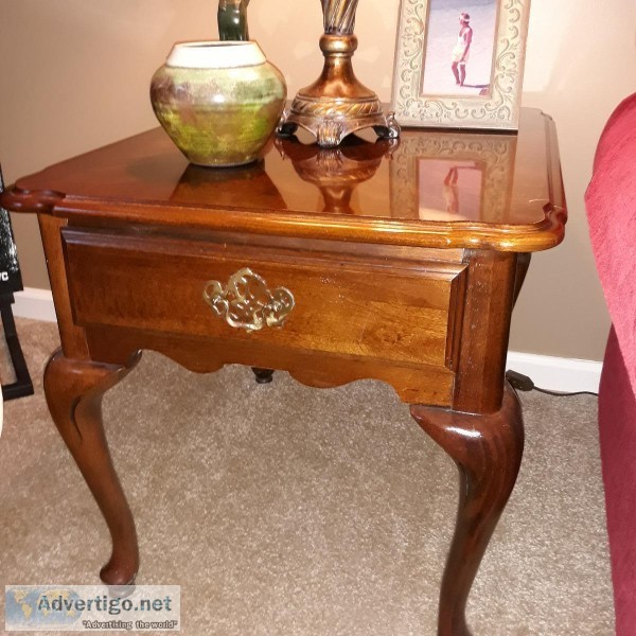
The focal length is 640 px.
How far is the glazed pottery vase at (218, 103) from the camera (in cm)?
72.9
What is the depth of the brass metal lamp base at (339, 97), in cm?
89.4
